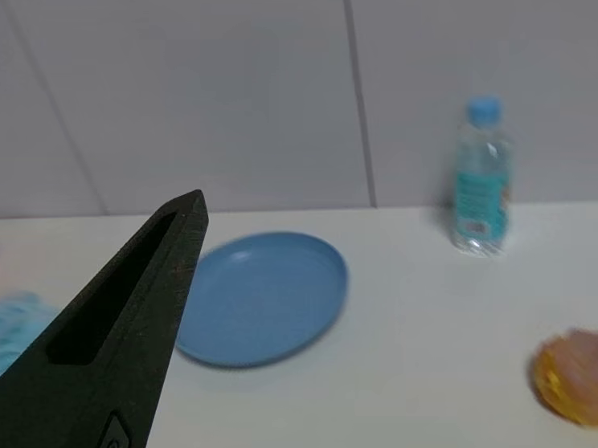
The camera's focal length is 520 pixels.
### Tell me the distance from the viewpoint to the surface at (x=597, y=444). Give it in centimetres.
about 37.4 cm

### Find the distance between the surface at (x=227, y=166) and the camera. Give it in centimetres.
about 72.1 cm

### Now determine: the surface at (x=41, y=129) or the surface at (x=563, y=190), which is farther from the camera?
the surface at (x=41, y=129)

### Which sits in front relative to the camera, the surface at (x=266, y=133) or the surface at (x=171, y=229)?
the surface at (x=171, y=229)

### what is distance between the surface at (x=588, y=315) and the surface at (x=41, y=129)
Give it in centimetres.
about 71.8 cm

### please estimate depth for the surface at (x=588, y=315)
Give it in centimetres.
about 47.8 cm

### Measure the straight-line distance from the surface at (x=597, y=444) to the surface at (x=171, y=229). Give it in centimetres.
about 40.7 cm

### Distance of the surface at (x=266, y=133) relative to the surface at (x=563, y=190)? Give it in centimetres.
about 38.3 cm

